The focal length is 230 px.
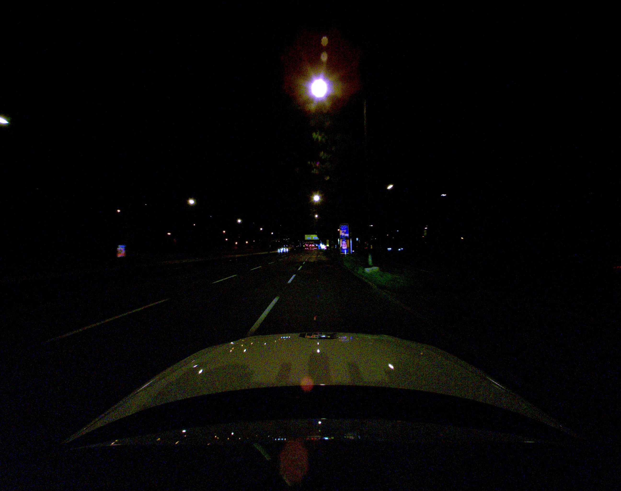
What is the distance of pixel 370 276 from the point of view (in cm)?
1033

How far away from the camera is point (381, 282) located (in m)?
8.90

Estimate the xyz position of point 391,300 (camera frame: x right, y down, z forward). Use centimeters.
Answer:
(214, 155, 650)

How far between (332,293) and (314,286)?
1320 millimetres

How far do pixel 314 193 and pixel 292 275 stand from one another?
308 inches

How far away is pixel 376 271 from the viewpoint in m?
9.77

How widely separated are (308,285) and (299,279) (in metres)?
1.83

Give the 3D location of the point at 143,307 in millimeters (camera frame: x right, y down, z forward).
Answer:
(-4270, 1549, 5783)

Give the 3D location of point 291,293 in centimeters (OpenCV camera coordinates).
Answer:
(-74, 156, 742)

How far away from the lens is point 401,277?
28.8 feet

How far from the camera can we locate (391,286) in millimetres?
8196

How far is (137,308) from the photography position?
5620 millimetres

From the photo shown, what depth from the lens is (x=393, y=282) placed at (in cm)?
836

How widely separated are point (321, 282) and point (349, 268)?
215 inches

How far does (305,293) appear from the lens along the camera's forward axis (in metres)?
7.55

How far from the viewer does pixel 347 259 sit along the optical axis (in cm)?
2027
